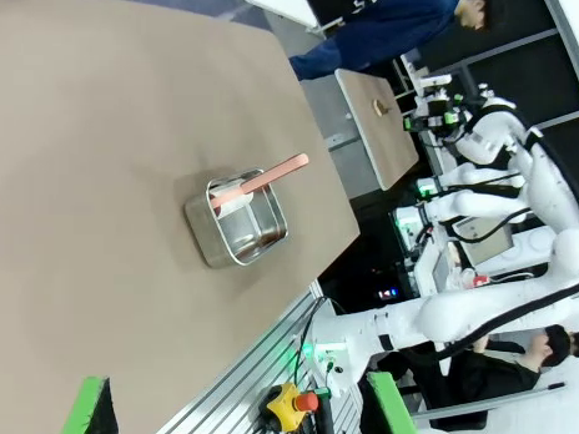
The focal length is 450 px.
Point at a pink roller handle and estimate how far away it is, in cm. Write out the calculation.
Position in the image: (298, 161)
Edges: (211, 205), (308, 156)
Size in the image = sqrt((308 - 211)^2 + (205 - 156)^2) = 109 px
True size ≈ 14.9 cm
Distance from the camera = focal length * true size / size in the image = 450 * 14.9 / 109 = 61.5 cm
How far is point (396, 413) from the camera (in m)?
0.12
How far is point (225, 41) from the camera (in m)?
0.89
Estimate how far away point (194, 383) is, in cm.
56.8
